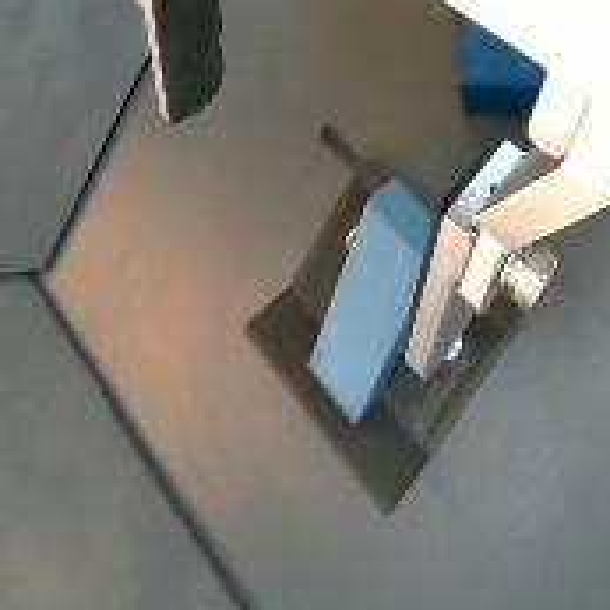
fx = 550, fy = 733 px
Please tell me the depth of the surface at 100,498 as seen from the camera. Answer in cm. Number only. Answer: 38.6
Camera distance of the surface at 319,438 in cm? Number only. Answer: 36.3
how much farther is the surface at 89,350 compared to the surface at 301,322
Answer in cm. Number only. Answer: 8.2
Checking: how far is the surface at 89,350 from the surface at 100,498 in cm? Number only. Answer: 9.6
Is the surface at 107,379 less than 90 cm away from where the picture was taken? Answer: Yes.
